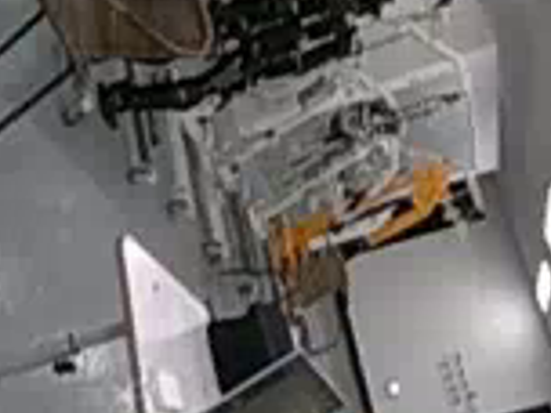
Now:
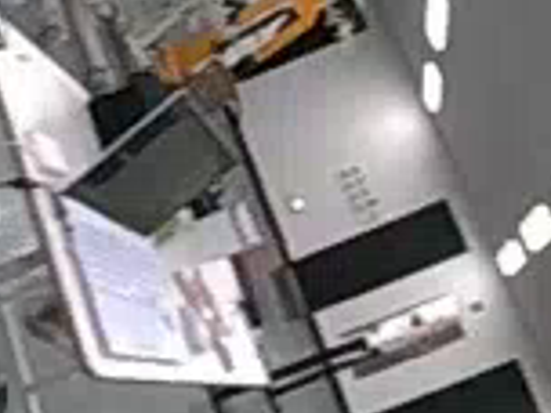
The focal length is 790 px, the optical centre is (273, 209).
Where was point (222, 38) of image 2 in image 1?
[339, 220]
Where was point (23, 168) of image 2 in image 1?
[142, 408]
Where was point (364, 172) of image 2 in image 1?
[465, 363]
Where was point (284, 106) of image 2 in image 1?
[391, 290]
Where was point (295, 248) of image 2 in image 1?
out of view
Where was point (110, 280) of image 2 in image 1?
out of view
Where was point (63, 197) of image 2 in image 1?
out of view
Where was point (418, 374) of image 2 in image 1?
out of view
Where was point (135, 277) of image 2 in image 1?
out of view
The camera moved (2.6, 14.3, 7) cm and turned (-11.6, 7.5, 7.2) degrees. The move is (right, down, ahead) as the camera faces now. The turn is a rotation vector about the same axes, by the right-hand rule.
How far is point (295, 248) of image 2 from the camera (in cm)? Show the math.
Match in image 1: out of view, so can't triangulate
Depth by eye ≈ 849.8 cm
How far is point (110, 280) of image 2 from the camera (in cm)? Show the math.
Match in image 1: out of view, so can't triangulate
Depth by eye ≈ 118.0 cm
